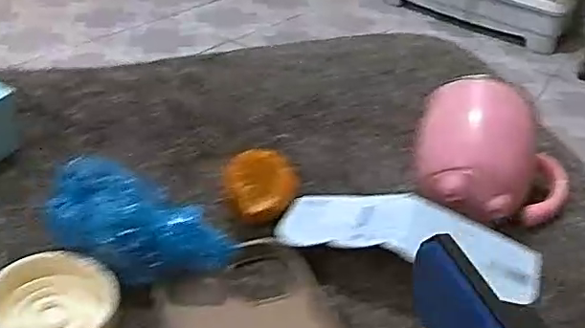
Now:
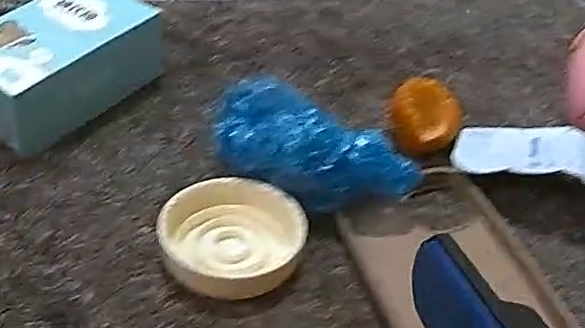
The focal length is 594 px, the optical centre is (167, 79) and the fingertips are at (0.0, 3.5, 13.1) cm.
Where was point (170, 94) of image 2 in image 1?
[26, 166]
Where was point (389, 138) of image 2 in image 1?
[221, 209]
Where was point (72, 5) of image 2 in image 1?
out of view
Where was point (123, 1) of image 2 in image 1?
out of view
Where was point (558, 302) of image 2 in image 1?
out of view
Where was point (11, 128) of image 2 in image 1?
out of view
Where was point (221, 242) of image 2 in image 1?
[44, 311]
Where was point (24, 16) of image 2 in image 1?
out of view
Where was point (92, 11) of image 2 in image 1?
out of view
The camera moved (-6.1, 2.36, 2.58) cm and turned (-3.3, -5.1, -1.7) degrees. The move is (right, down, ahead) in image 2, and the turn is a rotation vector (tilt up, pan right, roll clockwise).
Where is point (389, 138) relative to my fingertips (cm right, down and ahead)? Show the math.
In image 1: (221, 209)
Lens distortion: too large to triangulate
Estimated depth ≈ 31.1 cm
Right of the camera ≈ 12.2 cm
Down from the camera ≈ 3.2 cm
From the fingertips = (right, down, depth) - fingertips = (12.2, 3.2, 31.1) - (0.0, 3.5, 13.1) = (12.2, -0.3, 18.0) cm
Between the fingers? no
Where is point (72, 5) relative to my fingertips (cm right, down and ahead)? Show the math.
In image 1: out of view, so can't triangulate
Estimated depth ≈ 34.8 cm
Right of the camera = (x - centre x) * depth / focal length = (72 - 167) * 34.8 / 594 = -5.6 cm
Down from the camera = (y - centre y) * depth / focal length = (5 - 79) * 34.8 / 594 = -4.3 cm
From the fingertips = (right, down, depth) - fingertips = (-5.6, -4.3, 34.8) - (0.0, 3.5, 13.1) = (-5.6, -7.8, 21.7) cm
Between the fingers? no
